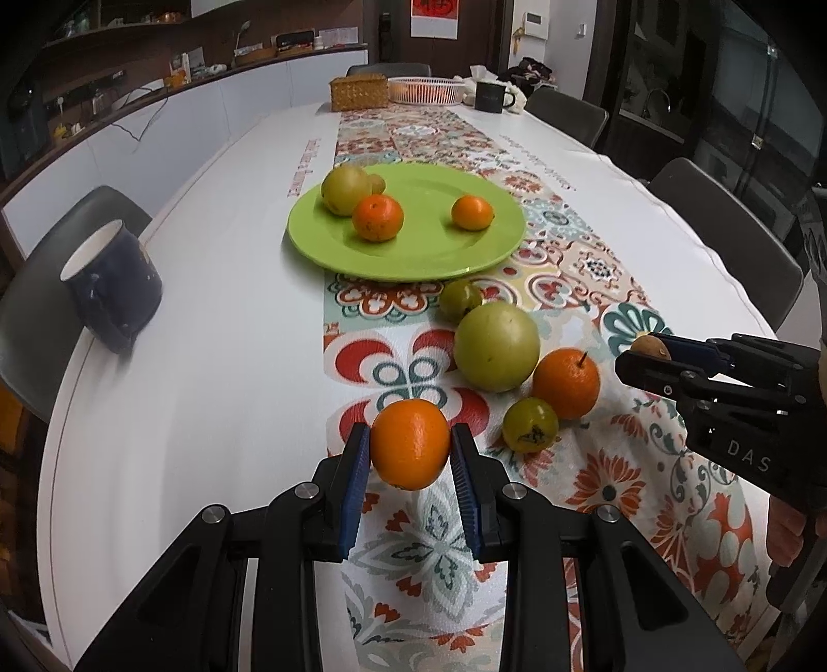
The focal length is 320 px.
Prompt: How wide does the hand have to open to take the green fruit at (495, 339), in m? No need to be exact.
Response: 0.05 meters

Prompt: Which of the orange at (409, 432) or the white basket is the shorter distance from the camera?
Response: The orange

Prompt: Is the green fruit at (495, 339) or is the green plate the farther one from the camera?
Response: The green plate

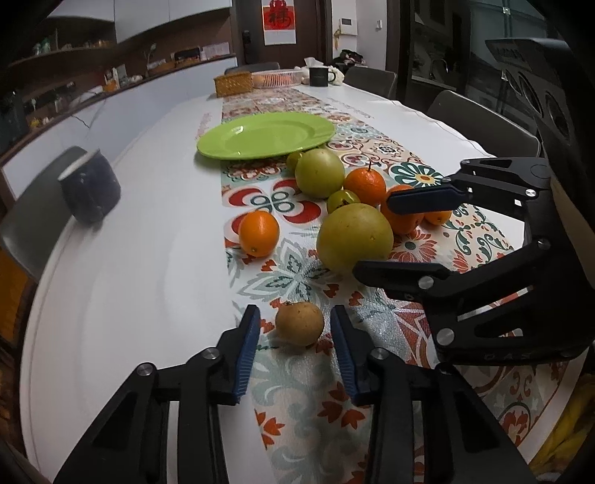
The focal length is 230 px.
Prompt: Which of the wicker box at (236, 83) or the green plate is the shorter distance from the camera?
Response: The green plate

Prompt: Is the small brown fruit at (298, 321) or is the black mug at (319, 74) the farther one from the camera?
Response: The black mug

